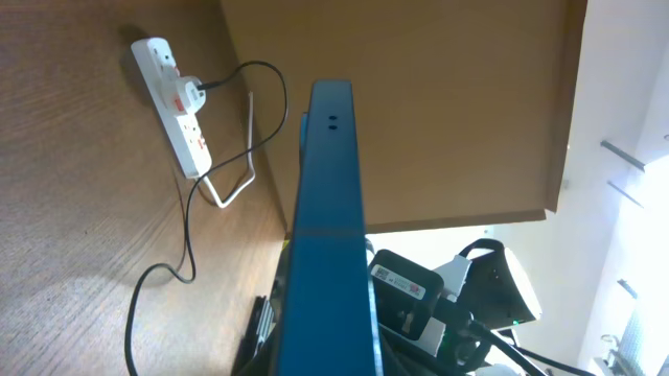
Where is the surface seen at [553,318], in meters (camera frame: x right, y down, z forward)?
(2.176, 1.290, 3.352)

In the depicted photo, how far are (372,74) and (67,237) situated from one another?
69.4 cm

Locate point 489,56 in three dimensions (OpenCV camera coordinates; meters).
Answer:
(0.359, -0.307, 0.784)

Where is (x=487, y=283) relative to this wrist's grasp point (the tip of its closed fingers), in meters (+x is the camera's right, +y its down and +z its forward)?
(0.115, 0.037, 0.157)

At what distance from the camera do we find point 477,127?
86.9 centimetres

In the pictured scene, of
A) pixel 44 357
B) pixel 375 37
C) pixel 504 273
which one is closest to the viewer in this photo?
pixel 504 273

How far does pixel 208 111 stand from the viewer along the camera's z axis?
647 mm

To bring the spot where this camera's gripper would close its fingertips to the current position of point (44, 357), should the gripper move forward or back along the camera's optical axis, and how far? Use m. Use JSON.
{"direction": "forward", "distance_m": 0.188}

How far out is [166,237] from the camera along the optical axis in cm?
46.6

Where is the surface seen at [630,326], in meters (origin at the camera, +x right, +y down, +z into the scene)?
(2.427, 1.131, 2.761)

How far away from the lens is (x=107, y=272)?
35.8cm

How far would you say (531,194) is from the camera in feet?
3.124

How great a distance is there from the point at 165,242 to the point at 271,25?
1.882 feet

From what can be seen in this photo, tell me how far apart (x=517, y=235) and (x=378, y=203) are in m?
2.492

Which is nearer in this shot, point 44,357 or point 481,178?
point 44,357

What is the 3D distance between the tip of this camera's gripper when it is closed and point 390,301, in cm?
10.3

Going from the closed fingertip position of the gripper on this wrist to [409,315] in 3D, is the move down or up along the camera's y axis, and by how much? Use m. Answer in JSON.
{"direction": "down", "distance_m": 0.036}

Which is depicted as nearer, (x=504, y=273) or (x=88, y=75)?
(x=504, y=273)

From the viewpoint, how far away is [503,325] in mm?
248

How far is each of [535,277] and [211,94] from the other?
3411 millimetres

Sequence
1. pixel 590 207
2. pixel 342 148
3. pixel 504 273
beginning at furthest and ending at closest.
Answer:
pixel 590 207 > pixel 504 273 > pixel 342 148

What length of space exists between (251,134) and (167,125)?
360 mm

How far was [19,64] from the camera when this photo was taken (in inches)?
11.76

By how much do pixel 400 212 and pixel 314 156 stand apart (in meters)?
0.939

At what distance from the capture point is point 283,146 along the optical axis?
3.107 ft

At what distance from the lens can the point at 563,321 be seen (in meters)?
3.371

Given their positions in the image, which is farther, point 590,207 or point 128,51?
point 590,207
